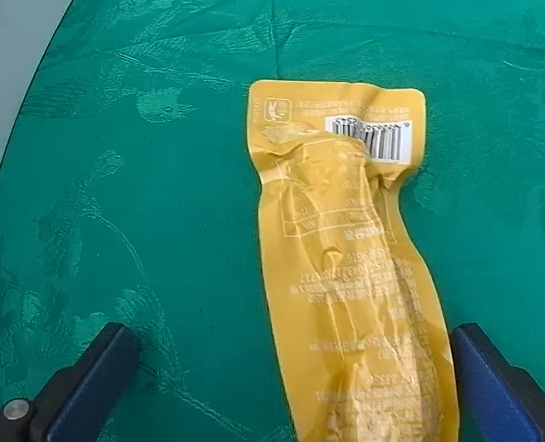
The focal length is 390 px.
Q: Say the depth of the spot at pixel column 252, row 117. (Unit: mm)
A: approximately 131 mm
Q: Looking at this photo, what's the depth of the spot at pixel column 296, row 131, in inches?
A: approximately 4.9 in
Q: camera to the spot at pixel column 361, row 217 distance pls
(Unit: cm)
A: approximately 10.3 cm
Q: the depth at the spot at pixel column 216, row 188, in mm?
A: approximately 137 mm
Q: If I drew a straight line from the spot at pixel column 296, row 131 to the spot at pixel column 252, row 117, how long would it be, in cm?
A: approximately 1.7 cm
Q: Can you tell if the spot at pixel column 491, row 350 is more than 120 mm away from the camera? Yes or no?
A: no
